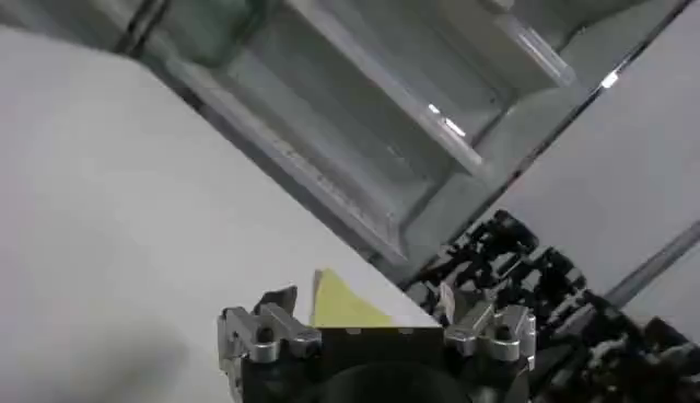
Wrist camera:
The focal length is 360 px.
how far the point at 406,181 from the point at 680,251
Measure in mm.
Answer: approx. 1398 millimetres
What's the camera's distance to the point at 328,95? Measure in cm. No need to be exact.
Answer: approx. 138 centimetres
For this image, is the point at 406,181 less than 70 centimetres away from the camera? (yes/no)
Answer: no
